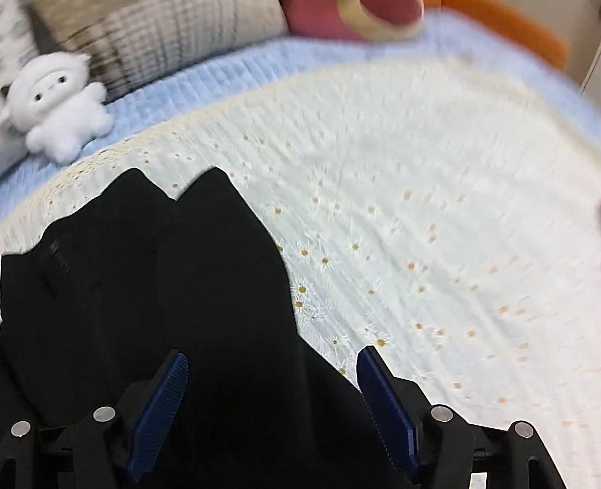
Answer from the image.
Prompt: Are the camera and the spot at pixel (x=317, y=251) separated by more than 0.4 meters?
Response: no

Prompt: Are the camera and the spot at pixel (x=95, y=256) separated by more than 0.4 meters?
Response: no

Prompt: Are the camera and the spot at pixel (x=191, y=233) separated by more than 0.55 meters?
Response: no

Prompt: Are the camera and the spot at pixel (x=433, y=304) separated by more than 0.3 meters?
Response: no

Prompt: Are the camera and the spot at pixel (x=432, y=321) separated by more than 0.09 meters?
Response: yes

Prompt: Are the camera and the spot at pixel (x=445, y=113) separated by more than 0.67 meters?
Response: no

